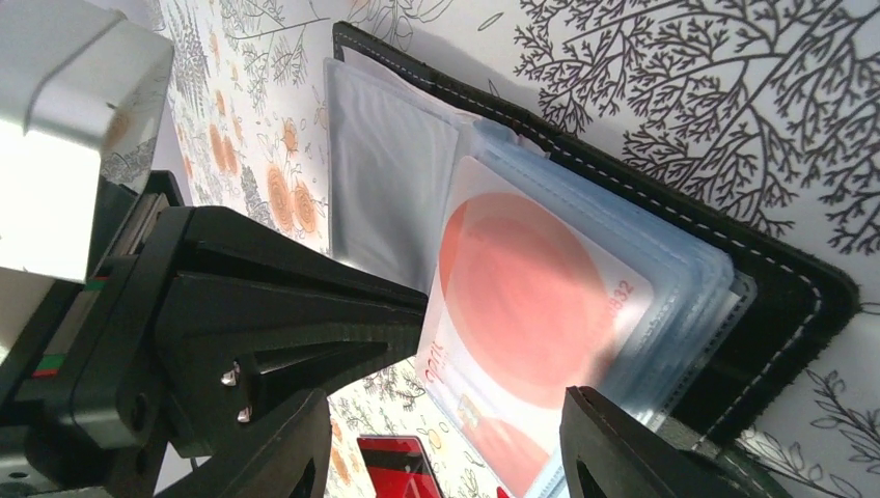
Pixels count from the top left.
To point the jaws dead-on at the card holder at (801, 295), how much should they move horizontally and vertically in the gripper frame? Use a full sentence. To aim the arm at the card holder at (801, 295), jog it 5.5 centimeters right and 3.6 centimeters up.
